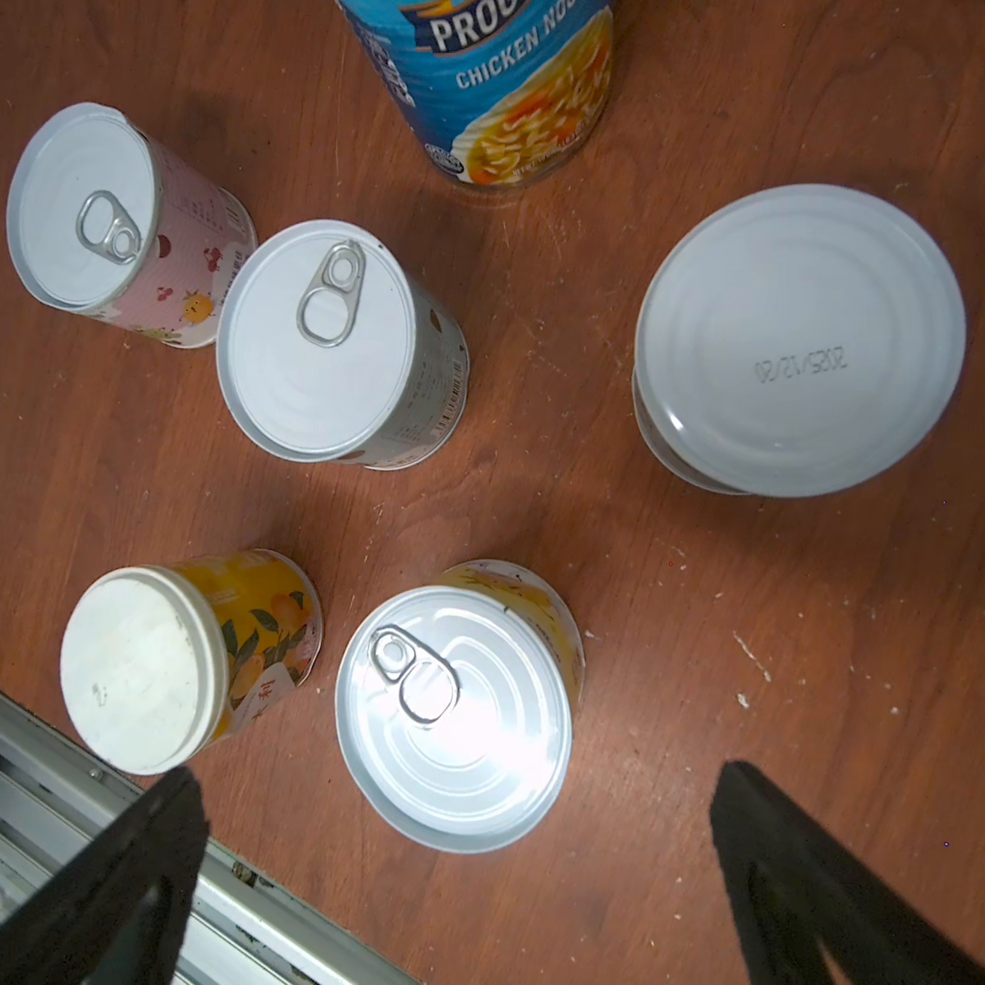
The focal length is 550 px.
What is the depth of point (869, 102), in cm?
19.2
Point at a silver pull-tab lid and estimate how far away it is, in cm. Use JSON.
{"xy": [338, 278], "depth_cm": 18.4}
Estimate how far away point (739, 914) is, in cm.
8.8
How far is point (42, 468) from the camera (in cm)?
30.3
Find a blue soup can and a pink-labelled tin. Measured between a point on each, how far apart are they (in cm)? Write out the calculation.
Blue soup can: at (492, 70), depth: about 16.2 cm
Pink-labelled tin: at (130, 244), depth: about 20.9 cm
Offset in the image plane: about 13.6 cm
Depth offset = 20.9 - 16.2 = 4.7 cm
Straight-line distance = sqrt(offset in the image plane^2 + depth offset^2) = sqrt(13.6^2 + 4.7^2) = 14.4 cm
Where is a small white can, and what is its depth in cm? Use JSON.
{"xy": [338, 346], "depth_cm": 18.3}
